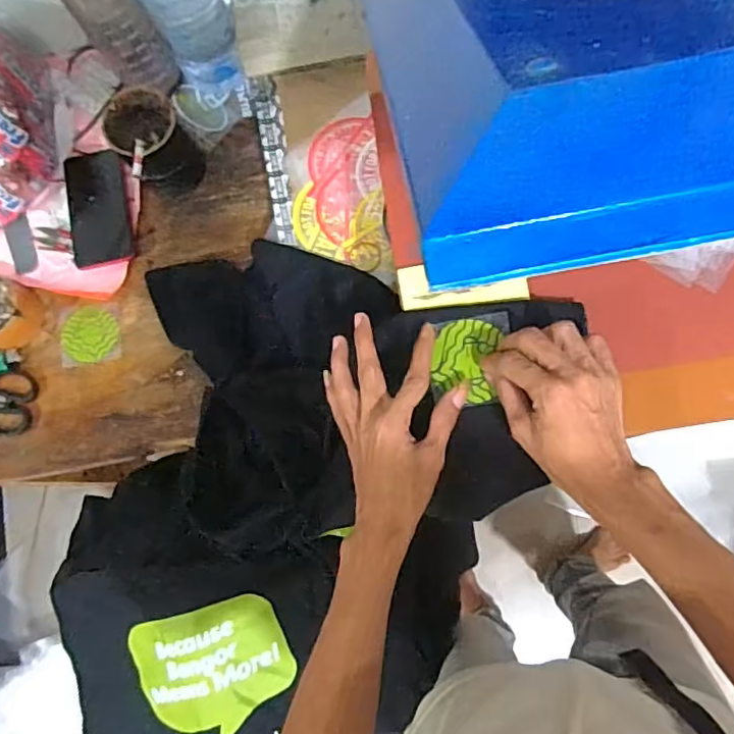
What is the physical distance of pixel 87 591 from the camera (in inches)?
27.03

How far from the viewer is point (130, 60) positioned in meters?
0.709

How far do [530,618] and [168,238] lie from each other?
1.014 meters

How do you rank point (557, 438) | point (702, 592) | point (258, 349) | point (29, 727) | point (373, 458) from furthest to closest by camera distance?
point (29, 727) > point (258, 349) > point (373, 458) > point (557, 438) > point (702, 592)

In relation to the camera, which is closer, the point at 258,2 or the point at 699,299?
the point at 699,299

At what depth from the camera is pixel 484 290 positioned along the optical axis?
0.485 metres

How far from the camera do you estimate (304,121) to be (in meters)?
0.689

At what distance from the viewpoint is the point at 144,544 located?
64.8 cm

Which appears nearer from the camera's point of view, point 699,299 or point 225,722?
point 699,299

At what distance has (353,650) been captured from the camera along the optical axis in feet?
1.248

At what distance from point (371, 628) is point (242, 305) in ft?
1.260

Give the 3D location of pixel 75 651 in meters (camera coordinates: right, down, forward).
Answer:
(-0.365, 0.363, 0.721)

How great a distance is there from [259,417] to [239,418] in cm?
2.2

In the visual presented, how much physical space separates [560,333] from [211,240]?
0.468 meters

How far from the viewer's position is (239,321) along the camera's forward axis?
2.131 feet

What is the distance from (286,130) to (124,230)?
0.241m

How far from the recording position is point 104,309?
0.719 m

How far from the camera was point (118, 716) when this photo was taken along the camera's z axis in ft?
2.339

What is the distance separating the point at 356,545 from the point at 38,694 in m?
1.160

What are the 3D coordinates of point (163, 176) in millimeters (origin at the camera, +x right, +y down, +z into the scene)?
(-245, -227, 733)

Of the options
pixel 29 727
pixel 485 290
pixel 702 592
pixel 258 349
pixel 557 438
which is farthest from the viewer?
pixel 29 727

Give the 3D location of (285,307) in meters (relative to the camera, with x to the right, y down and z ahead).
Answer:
(-0.088, -0.063, 0.652)
